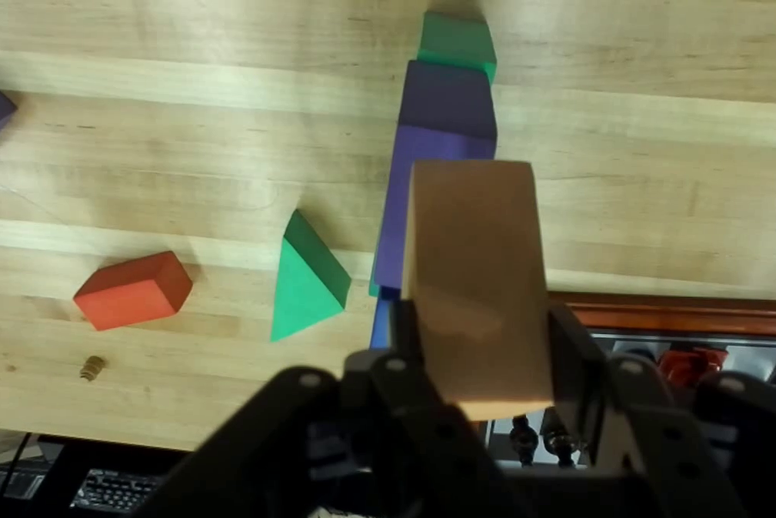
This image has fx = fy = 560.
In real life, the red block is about 8.4 cm long.
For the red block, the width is 5.0 cm.
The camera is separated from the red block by 41.9 cm.
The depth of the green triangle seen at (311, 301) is 40.4 cm.
